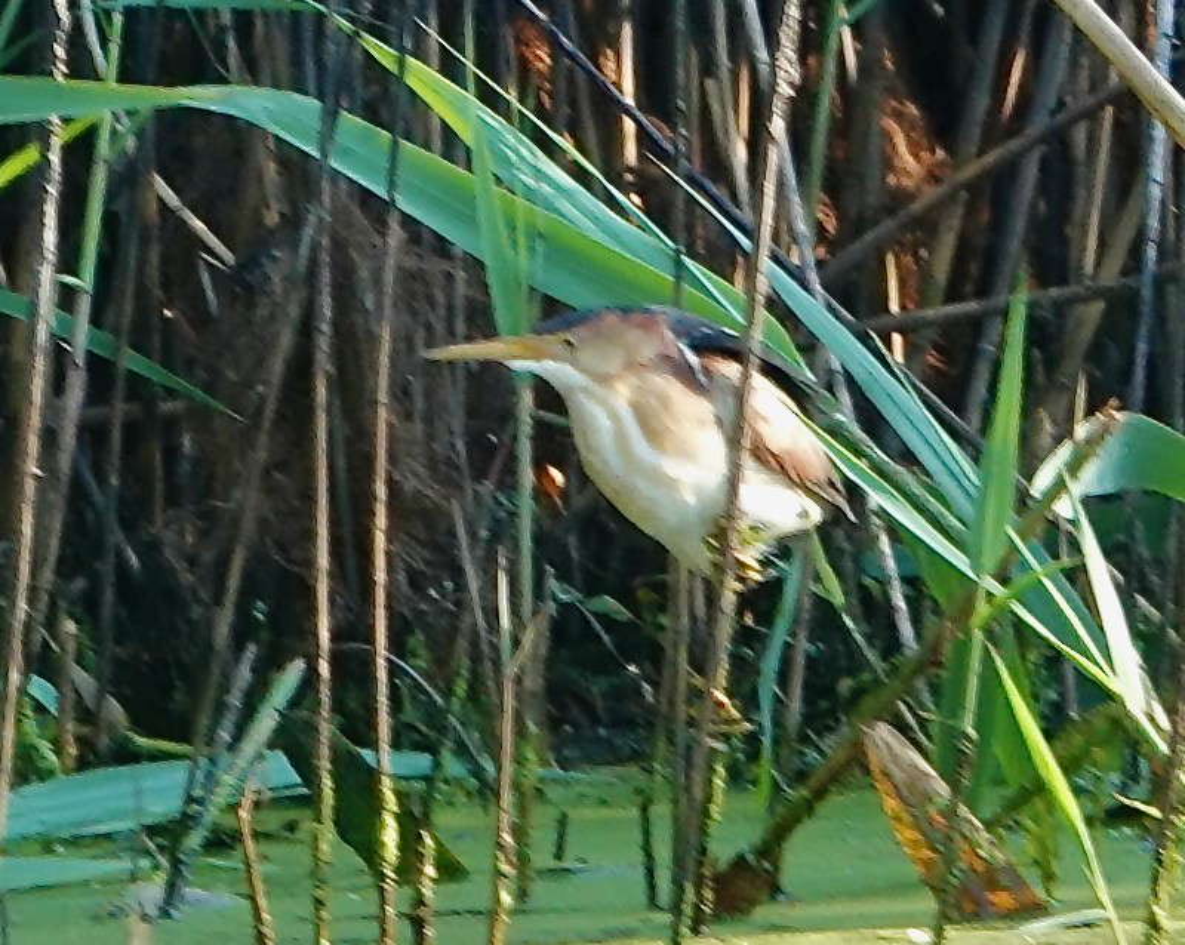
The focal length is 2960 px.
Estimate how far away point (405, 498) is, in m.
1.47
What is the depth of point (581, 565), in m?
1.55
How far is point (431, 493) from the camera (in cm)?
144.9
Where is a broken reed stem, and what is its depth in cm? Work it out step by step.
Pixel: (679, 725)
Opposite edges: (673, 914), (679, 565)
Size in the image = sqrt((679 - 673)^2 + (914 - 565)^2) = 349 px
Real size: about 12.4 cm
Distance = focal length * real size / size in the image = 2960 * 12.4 / 349 = 105.2 cm
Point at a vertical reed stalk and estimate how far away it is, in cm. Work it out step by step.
Pixel: (525, 619)
Opposite edges: (525, 375), (525, 899)
Size in the image = 899 - 375 = 524 px
Real size: about 19.7 cm
Distance = focal length * real size / size in the image = 2960 * 19.7 / 524 = 111.3 cm
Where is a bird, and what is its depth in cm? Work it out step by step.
Pixel: (676, 427)
Opposite edges: (454, 344), (818, 525)
Size in the image = sqrt((818 - 454)^2 + (525 - 344)^2) = 407 px
Real size: about 15.5 cm
Distance = focal length * real size / size in the image = 2960 * 15.5 / 407 = 112.7 cm
